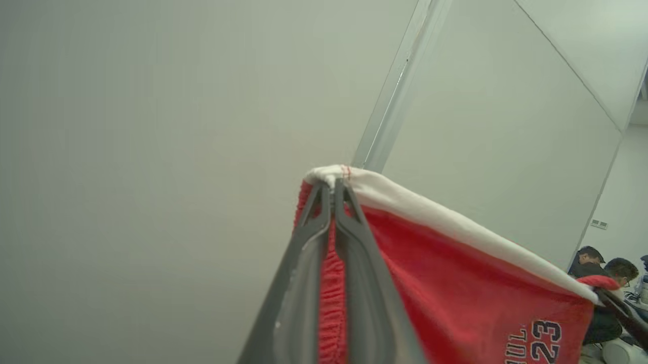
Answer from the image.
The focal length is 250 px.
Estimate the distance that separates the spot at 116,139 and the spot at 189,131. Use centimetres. 9.4 centimeters.
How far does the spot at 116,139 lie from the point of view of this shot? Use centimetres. 33.4 centimeters.
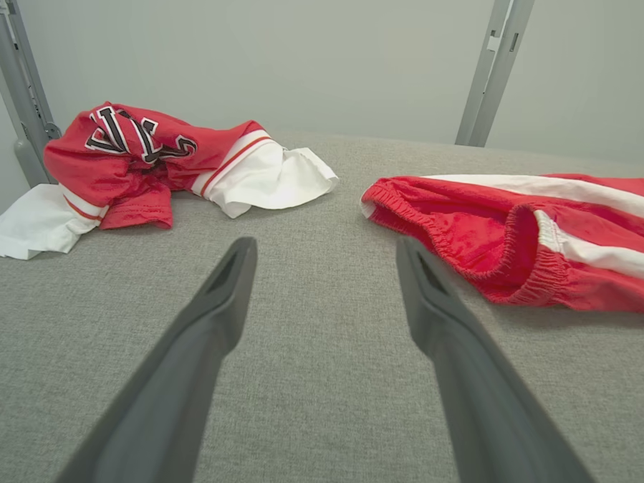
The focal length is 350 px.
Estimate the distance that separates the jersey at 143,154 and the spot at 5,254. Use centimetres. 13.4 centimeters.
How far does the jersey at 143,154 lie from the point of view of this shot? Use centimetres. 28.4 centimeters.
